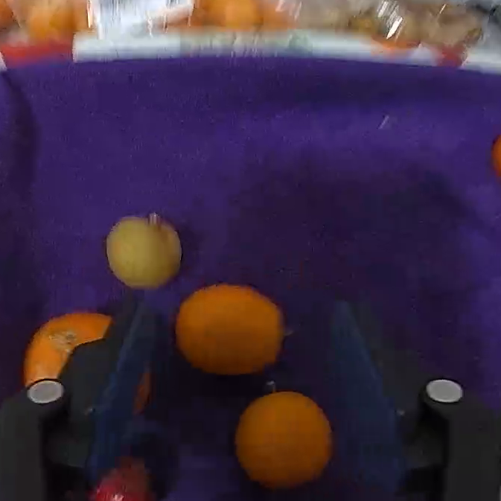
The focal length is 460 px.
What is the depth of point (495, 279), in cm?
19.9
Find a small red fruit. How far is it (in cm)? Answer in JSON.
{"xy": [122, 493], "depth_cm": 10.8}
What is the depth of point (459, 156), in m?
0.244
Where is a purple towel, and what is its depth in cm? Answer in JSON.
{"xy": [252, 155], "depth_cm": 21.5}
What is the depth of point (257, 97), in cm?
21.9
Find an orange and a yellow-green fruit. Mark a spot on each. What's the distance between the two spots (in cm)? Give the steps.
Orange: at (230, 330), depth: about 14.1 cm
Yellow-green fruit: at (144, 251), depth: about 15.3 cm
Offset across the image: about 3.8 cm
Depth offset = 15.3 - 14.1 = 1.2 cm
Distance = sqrt(offset across the image^2 + depth offset^2) = sqrt(3.8^2 + 1.2^2) = 4.0 cm
